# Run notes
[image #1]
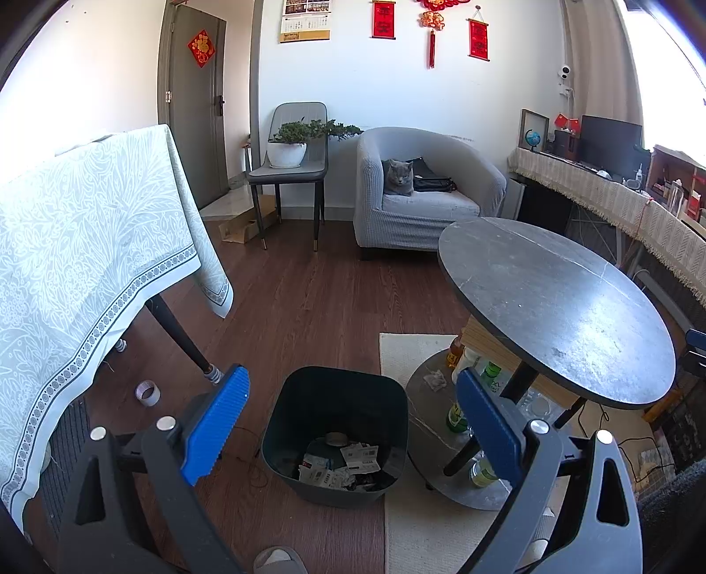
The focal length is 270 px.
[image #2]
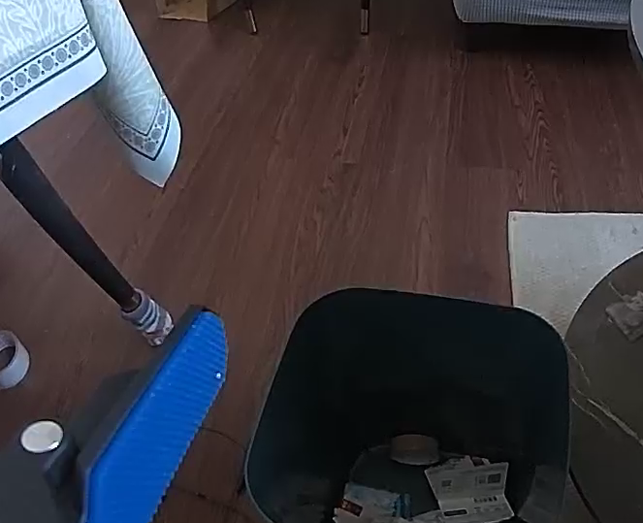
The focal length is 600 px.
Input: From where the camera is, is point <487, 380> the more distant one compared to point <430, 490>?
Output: no
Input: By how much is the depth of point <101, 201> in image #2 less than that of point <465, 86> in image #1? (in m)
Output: 0.177
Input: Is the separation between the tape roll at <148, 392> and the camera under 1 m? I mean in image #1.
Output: yes
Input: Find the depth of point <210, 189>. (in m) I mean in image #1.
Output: 2.267
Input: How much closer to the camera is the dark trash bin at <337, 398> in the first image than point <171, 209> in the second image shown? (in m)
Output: 0.500
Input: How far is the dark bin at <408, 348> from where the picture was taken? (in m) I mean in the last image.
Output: 0.548
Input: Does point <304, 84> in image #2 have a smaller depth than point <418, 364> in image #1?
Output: no
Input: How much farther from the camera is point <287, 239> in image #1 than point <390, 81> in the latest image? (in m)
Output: 0.367
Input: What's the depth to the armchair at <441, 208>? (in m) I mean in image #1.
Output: 1.147
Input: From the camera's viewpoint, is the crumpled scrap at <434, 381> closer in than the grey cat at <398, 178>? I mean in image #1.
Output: yes
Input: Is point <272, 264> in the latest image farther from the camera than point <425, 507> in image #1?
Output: yes
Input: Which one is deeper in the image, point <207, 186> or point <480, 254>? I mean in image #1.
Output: point <207, 186>
